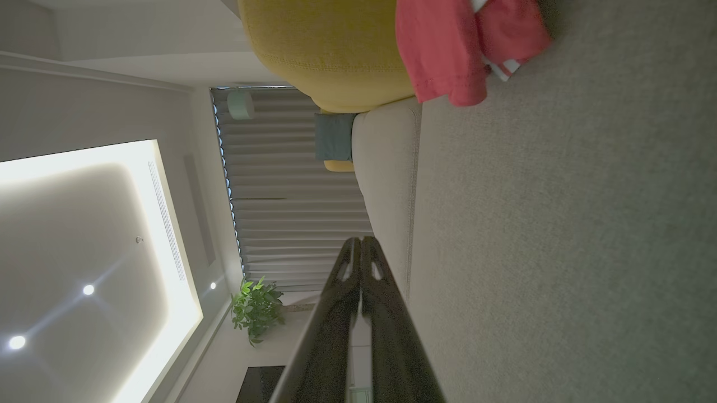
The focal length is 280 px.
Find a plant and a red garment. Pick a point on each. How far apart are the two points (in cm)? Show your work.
Plant: pixel (257, 305), depth ≈ 354.0 cm
Red garment: pixel (446, 37), depth ≈ 17.1 cm
Gap across the image ≈ 179.4 cm
Depth gap = 354.0 - 17.1 = 336.9 cm
Total distance = sqrt(gap across the image^2 + depth gap^2) = sqrt(179.4^2 + 336.9^2) = 381.7 cm
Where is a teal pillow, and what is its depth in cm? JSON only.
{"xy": [339, 150], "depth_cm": 279.7}
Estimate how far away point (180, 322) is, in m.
2.90
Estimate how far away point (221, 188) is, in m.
3.69
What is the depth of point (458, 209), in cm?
25.3
